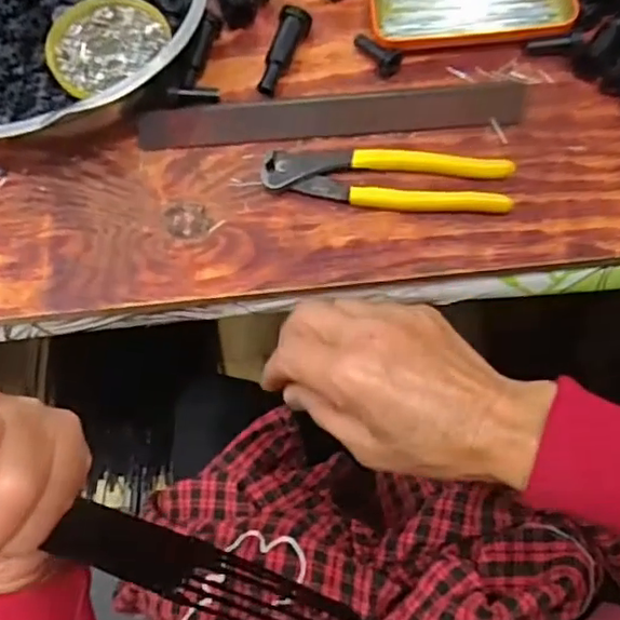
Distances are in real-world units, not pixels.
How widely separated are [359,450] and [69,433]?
14.8 cm

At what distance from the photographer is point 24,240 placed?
1.516 feet

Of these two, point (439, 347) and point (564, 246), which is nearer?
point (439, 347)

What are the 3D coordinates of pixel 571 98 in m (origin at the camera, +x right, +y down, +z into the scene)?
(0.185, -0.149, 0.470)

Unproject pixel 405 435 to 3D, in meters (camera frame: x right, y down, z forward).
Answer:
(0.046, 0.060, 0.317)

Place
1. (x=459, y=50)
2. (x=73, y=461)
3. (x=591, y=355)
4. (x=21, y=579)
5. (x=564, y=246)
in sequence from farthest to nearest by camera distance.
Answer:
(x=591, y=355), (x=459, y=50), (x=564, y=246), (x=21, y=579), (x=73, y=461)

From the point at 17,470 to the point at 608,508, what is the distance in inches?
9.91

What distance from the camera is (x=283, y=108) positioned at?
0.477 m

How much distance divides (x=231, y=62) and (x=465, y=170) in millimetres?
193

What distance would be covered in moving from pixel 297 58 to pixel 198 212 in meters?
0.142

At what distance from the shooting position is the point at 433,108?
471 millimetres

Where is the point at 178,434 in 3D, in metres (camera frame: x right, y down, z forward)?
(-0.129, 0.123, 0.655)

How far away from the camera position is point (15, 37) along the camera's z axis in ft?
1.595

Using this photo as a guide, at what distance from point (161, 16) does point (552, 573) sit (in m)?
0.478

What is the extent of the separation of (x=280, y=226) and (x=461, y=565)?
26.3 centimetres

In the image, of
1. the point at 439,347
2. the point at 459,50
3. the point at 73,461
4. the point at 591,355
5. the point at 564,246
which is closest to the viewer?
the point at 73,461

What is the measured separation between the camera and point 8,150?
488mm

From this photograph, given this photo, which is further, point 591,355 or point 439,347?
point 591,355

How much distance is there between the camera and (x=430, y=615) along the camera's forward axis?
434 mm

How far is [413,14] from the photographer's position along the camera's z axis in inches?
19.58

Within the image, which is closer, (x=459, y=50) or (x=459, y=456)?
(x=459, y=456)

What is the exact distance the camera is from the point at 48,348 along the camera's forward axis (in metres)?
1.197

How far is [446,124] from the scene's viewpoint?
47.3 centimetres
